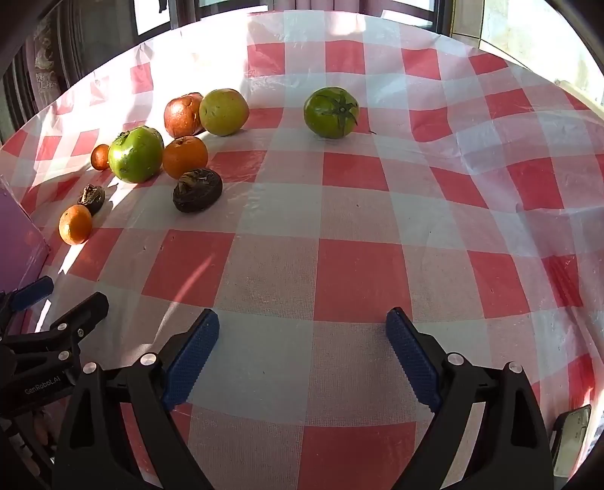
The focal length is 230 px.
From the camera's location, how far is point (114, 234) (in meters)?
0.157

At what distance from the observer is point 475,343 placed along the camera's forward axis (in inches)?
4.10

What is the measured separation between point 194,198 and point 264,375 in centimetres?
12.9

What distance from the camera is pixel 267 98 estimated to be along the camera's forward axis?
273 mm

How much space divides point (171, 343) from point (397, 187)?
0.194 metres

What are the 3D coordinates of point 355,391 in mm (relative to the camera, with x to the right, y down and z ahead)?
(25, 68, 96)

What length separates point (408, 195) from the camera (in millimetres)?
178

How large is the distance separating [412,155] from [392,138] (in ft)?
0.129

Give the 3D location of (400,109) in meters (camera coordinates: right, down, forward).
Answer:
(0.128, -0.187, 0.247)

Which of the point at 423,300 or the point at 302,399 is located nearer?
the point at 302,399

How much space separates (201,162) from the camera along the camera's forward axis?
0.606 ft

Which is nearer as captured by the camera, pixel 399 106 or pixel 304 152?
pixel 304 152

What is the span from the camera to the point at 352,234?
0.153 meters

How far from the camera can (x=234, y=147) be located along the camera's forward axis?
0.226 meters

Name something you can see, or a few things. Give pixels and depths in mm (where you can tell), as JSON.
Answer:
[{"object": "smallest orange", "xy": [99, 156]}, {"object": "checked bench", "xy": [340, 271], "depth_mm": 136}]

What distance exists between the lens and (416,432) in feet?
0.260

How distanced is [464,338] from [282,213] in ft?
0.484

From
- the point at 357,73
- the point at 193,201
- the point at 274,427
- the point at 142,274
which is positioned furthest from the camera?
the point at 357,73
